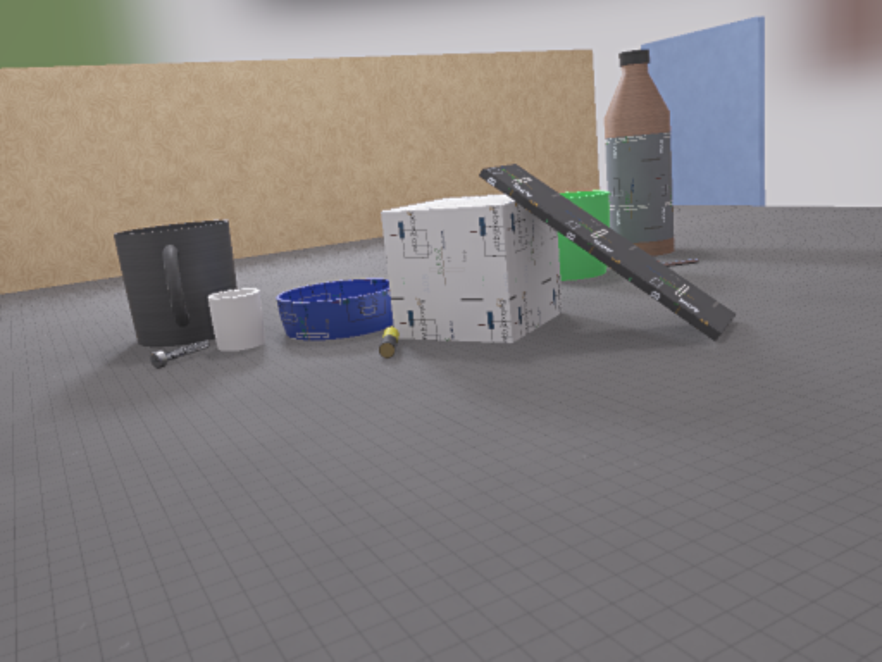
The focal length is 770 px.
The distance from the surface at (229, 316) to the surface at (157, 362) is 2.3 inches.
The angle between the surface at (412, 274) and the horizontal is 90°.
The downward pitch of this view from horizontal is 13°.
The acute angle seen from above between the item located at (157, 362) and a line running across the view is 58°.
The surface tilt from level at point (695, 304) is 36°.
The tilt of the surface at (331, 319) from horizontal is 84°.
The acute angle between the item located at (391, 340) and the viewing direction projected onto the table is 2°.
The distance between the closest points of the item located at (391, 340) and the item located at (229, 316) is 3.8 inches.
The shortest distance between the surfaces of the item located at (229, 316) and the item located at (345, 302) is 0.5 inches.
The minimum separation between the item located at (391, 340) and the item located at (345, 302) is 1.3 inches.
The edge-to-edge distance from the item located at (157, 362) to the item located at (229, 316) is 0.2 inches.
